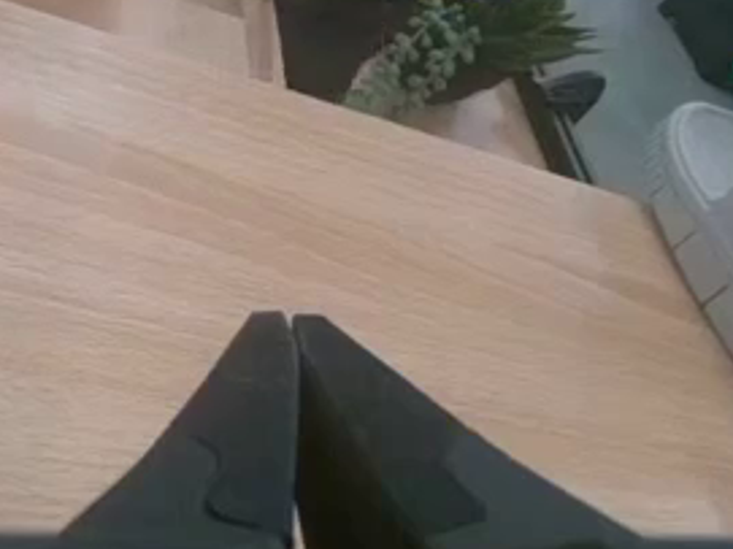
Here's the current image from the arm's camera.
Operator: Which one is more distant from the lens: the point at (642, 396) or the point at (271, 22)?
Robot: The point at (271, 22).
Operator: Which is farther from the spot the photo was taken from, the point at (693, 215) or the point at (488, 344)?
Robot: The point at (693, 215).
Operator: Could you estimate how far the point at (285, 147) is from the camera?
Robot: 27.9cm.
Operator: Of the point at (155, 123) and the point at (409, 163), is the latter farther from the camera? Return a boolean.
Robot: True
Operator: Roughly how far is the point at (285, 147) from the point at (409, 163) in the actual scene?
Robot: 5.1cm.
